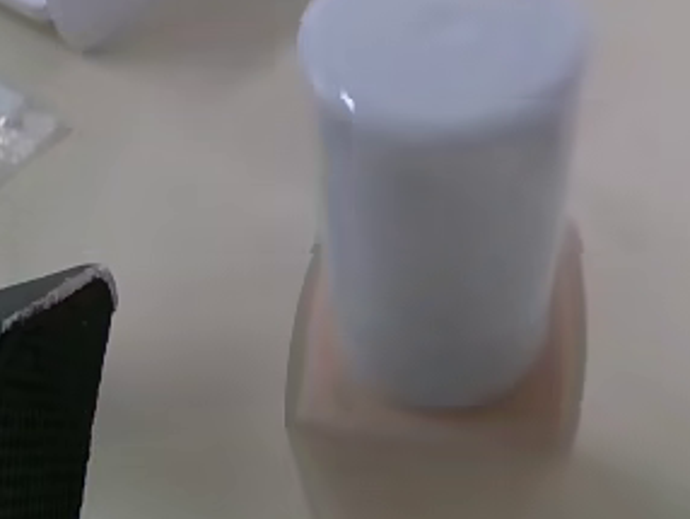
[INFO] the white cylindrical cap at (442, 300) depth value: 8.6 centimeters.
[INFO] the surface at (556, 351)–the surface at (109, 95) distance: 15.1 centimeters.
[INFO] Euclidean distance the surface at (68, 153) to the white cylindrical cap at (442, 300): 15.0 centimeters.
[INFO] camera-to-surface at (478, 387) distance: 10.0 centimeters.
